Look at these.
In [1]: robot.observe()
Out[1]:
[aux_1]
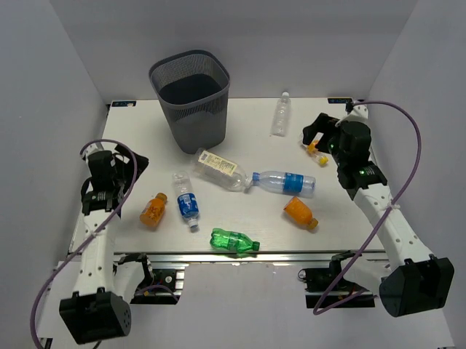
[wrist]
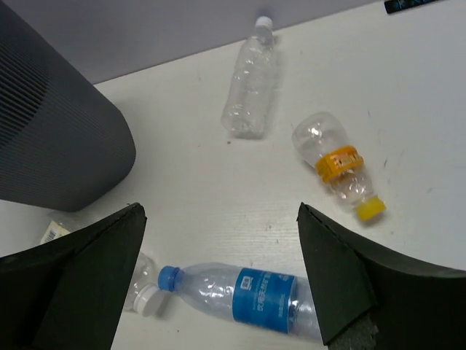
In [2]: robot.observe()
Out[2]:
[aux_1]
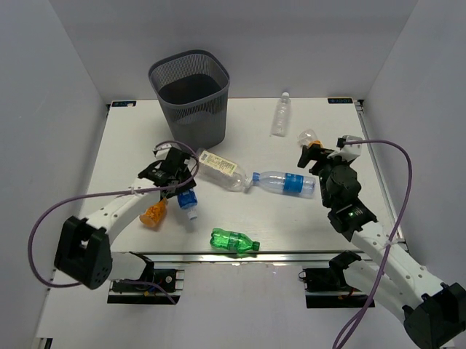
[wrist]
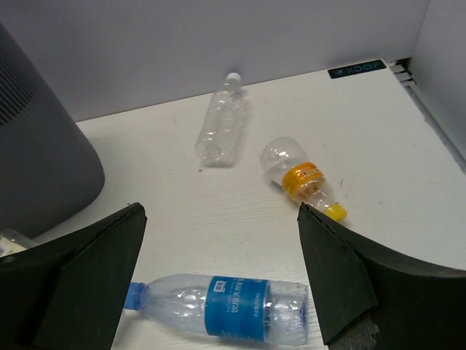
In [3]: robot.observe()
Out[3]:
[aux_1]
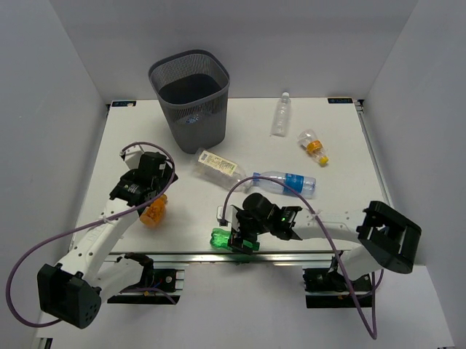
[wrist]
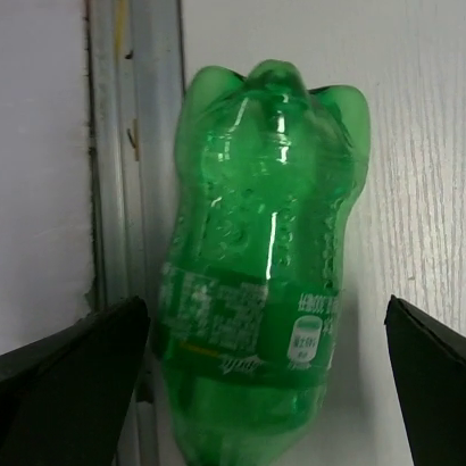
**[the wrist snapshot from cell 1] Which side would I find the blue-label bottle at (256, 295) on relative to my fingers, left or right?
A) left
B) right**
B

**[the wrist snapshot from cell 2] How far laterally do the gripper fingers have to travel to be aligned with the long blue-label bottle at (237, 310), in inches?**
Right 0.4 inches

